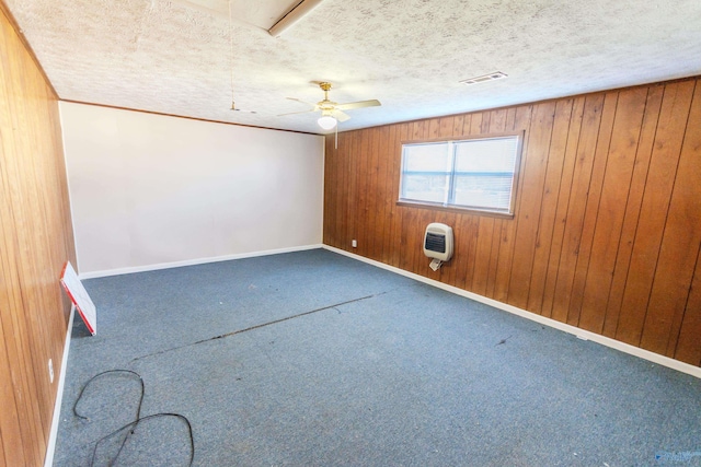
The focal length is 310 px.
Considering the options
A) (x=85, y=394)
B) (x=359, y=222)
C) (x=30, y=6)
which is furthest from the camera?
(x=359, y=222)

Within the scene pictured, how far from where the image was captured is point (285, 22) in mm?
1718

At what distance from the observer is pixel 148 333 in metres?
2.87

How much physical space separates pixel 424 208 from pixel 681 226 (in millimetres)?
2555

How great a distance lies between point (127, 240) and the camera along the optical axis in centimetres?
443

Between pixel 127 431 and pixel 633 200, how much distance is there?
4.12 meters

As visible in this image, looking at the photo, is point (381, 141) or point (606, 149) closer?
point (606, 149)

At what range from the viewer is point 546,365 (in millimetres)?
2566

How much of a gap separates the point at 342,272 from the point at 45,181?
3475 millimetres

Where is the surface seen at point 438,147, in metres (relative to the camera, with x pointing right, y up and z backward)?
(1.21, 1.19, -4.26)

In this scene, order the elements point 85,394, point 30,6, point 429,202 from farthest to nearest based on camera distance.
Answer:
1. point 429,202
2. point 85,394
3. point 30,6

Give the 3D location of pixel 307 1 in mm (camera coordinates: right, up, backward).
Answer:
(-214, 1147, -1532)

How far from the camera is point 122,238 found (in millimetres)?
4383

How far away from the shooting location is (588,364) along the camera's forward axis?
103 inches

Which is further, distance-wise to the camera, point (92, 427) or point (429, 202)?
point (429, 202)

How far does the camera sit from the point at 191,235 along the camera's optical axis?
495 cm

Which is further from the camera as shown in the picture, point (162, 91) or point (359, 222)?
point (359, 222)

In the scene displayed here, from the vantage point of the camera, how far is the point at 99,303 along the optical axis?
3449 mm

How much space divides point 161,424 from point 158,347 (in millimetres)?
965

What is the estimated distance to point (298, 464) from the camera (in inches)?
64.0

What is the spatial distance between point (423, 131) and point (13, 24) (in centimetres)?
394

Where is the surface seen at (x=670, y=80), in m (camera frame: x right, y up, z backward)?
(2.55, 1.22, -2.46)

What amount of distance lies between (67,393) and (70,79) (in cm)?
277
